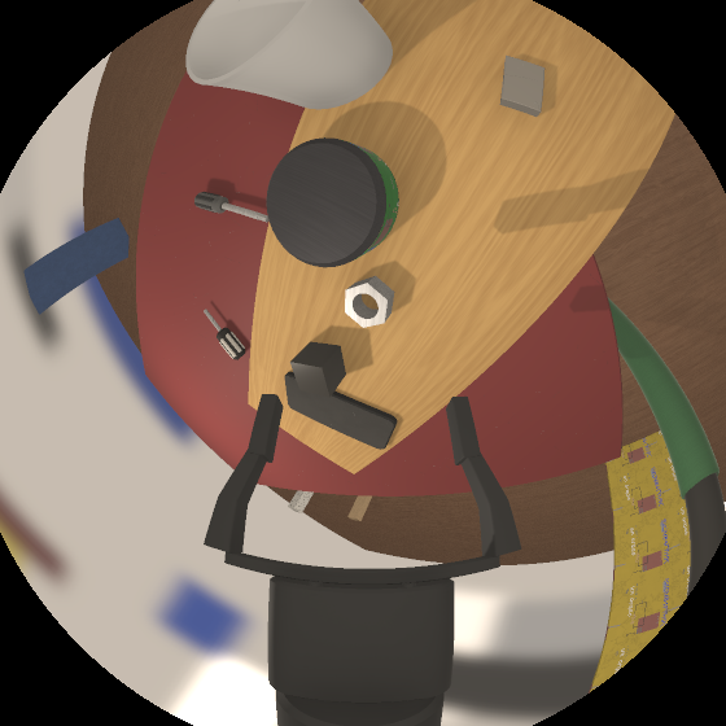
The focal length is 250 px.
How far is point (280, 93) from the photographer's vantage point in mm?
74

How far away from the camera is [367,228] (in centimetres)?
12.3

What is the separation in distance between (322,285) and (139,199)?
2311mm

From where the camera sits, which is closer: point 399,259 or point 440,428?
point 399,259

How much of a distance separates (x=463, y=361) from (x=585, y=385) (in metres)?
0.114

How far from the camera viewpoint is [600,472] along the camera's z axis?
0.943 meters

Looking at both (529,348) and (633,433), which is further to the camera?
(633,433)

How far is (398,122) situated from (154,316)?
0.546 meters

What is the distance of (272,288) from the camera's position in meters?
0.222

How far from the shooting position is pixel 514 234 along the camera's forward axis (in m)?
0.119

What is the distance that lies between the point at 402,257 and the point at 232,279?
0.613ft

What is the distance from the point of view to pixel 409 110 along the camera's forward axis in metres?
0.094

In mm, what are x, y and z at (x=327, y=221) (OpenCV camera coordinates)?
(-21, -83, 128)

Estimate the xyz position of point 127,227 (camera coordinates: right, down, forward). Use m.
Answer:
(-2.229, -1.283, 1.343)

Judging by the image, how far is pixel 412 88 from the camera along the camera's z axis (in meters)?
0.082

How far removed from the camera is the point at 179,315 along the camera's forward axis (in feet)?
1.098

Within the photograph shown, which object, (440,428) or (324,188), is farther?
(440,428)

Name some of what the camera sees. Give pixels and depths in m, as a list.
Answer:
- phone (342, 414): 0.282 m
- cube (319, 368): 0.208 m
- nut (364, 311): 0.189 m
- can (331, 201): 0.120 m
- screwdriver (222, 205): 0.170 m
